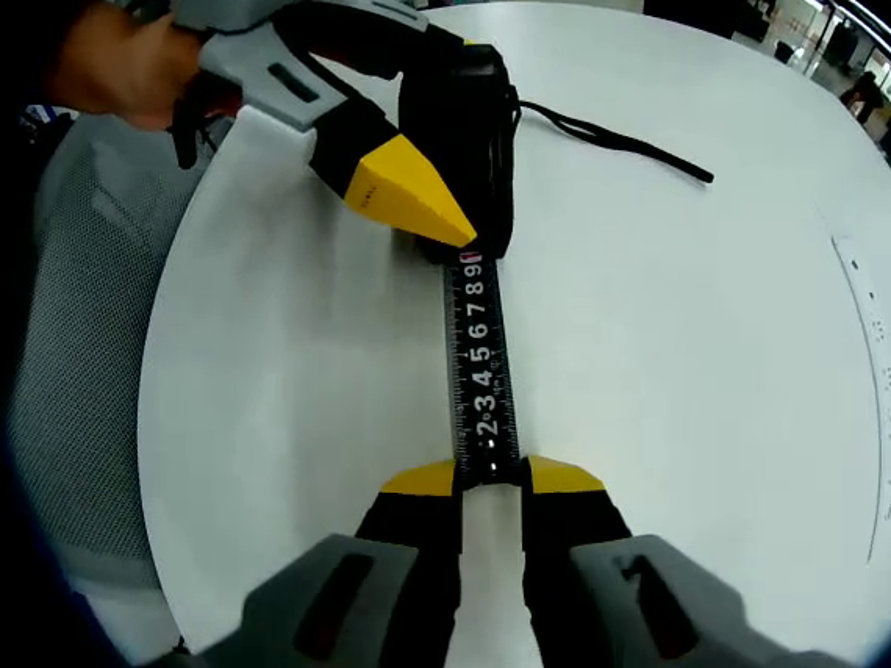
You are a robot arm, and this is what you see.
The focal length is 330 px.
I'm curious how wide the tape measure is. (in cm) roughly 2.3cm
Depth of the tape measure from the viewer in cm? roughly 11.9cm
